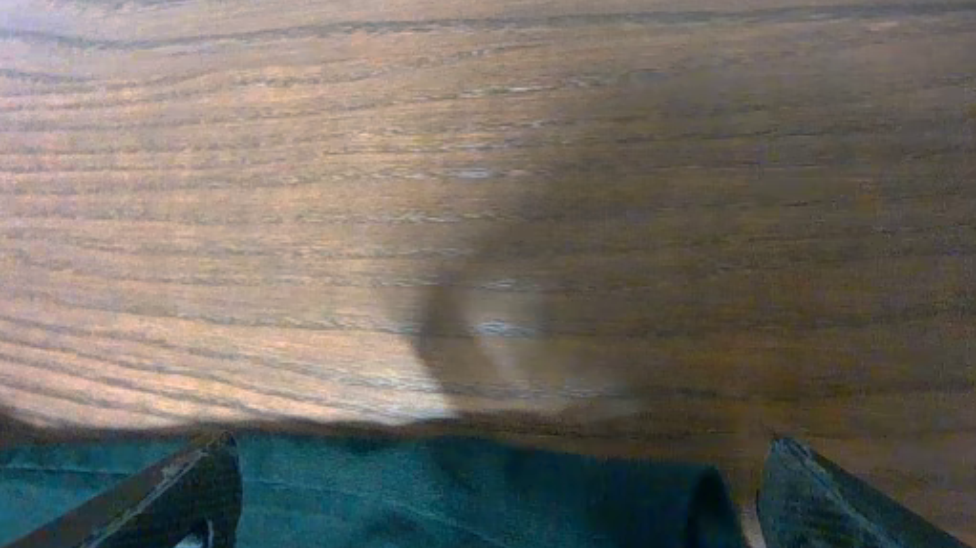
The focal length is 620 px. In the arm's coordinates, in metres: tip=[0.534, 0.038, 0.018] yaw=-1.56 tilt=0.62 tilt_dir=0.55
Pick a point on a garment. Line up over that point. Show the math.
Garment: pixel (447, 520)
Going straight down, the gripper lands at: (539, 456)
Gap right in the picture ≈ -0.018 m
Gap up in the picture ≈ -0.013 m
Picture right, in the arm's axes = (cos(yaw), sin(yaw)) = (cos(-1.56), sin(-1.56)) = (0.011, -1.000)
Picture up, in the arm's axes = (-sin(yaw), cos(yaw)) = (1.000, 0.011)
Move = gap right × picture right + gap up × picture up = -0.018 × (0.011, -1.000) + (-0.013) × (1.000, 0.011) = (-0.013, 0.018) m
New position = tip + move = (0.534, 0.038) + (-0.013, 0.018) = (0.521, 0.056) m
Distance to move = √((-0.013)² + 0.018²) = 0.022 m
Lined up to begin with (within 0.02 m)? 0.022 ≥ 0.02, so no
